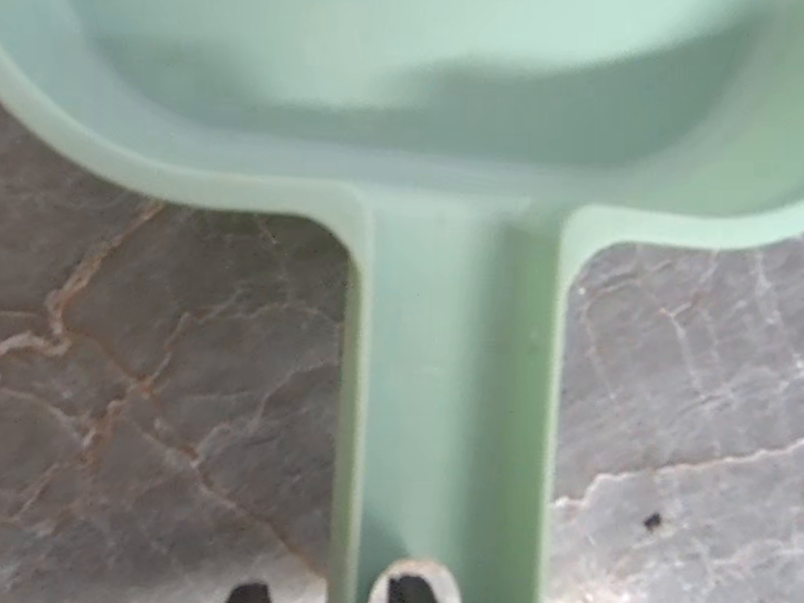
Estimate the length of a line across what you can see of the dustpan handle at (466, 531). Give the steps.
Physical size ≈ 2.7 cm
Endpoints: (332, 521), (543, 538)
Size in the image = √((543 − 332)² + (538 − 521)²) = 212 px
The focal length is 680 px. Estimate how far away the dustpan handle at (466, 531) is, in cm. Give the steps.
Depth = focal length × physical size / size in the image = 680 × 2.7 / 212 = 8.7 cm
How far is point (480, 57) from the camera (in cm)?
11.6
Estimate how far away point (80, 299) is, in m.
0.111
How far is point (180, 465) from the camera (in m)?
0.114
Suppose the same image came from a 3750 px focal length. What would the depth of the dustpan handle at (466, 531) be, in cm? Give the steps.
Depth = focal length × physical size / size in the image = 3750 × 2.7 / 212 = 47.8 cm
